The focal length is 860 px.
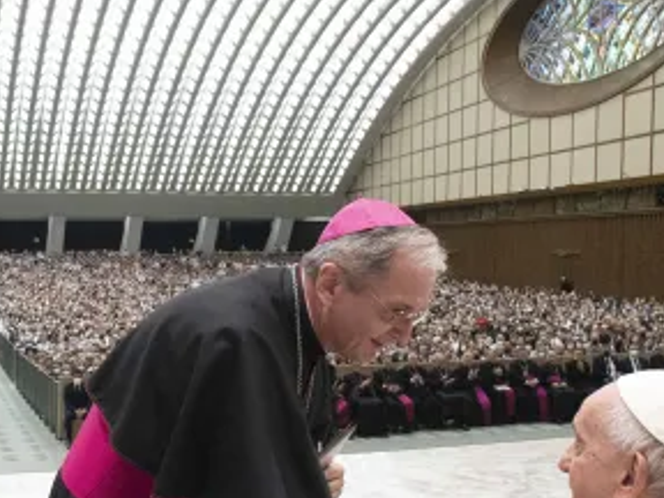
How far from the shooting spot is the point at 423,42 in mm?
46465

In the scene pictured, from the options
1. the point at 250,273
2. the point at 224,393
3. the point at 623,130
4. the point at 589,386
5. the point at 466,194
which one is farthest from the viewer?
the point at 466,194

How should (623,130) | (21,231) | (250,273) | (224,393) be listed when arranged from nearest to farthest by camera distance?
(224,393) < (250,273) < (623,130) < (21,231)

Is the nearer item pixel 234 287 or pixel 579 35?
pixel 234 287

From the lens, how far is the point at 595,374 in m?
16.5

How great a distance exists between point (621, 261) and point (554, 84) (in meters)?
9.32

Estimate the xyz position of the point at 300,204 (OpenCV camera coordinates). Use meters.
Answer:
(-2.28, -2.96, 58.97)

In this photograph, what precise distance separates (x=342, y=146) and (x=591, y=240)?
70.2 feet

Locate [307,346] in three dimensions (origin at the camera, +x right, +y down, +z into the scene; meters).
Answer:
(-0.07, 0.26, 2.30)

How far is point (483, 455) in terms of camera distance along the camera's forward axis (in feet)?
38.4

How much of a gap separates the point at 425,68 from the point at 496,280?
13.2 m

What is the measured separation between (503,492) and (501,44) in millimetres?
36160

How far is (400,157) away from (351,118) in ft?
12.6

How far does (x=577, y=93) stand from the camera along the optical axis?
37546mm

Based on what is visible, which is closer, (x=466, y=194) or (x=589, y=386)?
(x=589, y=386)

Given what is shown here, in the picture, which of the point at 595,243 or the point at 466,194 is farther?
the point at 466,194

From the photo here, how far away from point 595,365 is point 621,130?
19909 mm

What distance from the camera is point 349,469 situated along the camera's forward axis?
1039 centimetres

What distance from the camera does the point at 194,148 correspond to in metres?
52.2

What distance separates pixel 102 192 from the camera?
54621 mm

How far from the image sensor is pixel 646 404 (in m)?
1.82

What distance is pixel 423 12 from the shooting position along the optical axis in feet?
146

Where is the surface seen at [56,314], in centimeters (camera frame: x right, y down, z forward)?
(-833, 196, 2500)
